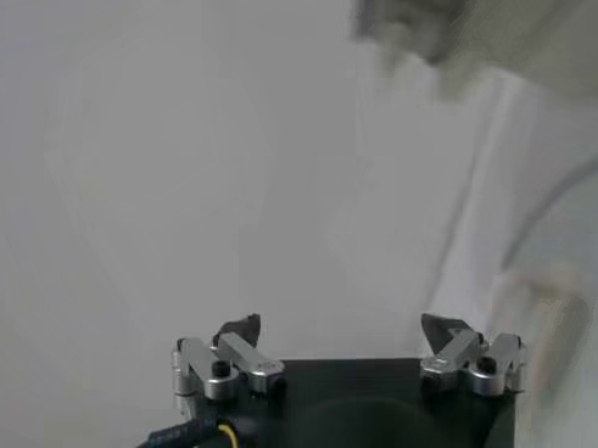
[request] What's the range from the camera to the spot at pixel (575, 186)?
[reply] 33.3 cm
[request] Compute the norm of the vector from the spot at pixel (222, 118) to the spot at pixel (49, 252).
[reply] 40.4 cm
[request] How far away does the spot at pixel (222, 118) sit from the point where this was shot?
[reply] 66.3 cm
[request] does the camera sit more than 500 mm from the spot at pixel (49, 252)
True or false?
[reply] True
